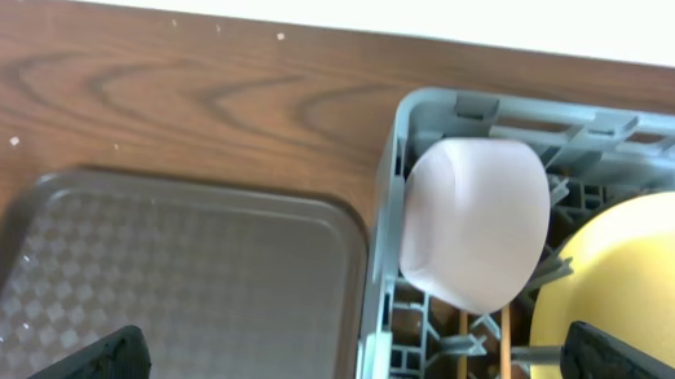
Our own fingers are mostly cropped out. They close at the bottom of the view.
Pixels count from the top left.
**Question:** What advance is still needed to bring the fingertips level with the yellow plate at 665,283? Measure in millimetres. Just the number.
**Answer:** 127

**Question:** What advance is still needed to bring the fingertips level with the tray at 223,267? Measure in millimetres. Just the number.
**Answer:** 221

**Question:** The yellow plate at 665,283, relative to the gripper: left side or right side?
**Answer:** right

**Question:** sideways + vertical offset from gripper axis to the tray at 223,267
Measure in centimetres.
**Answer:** left: 10.3 and down: 11.5

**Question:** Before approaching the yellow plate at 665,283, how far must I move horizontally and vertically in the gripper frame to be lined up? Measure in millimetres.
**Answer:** right: 181 and down: 66

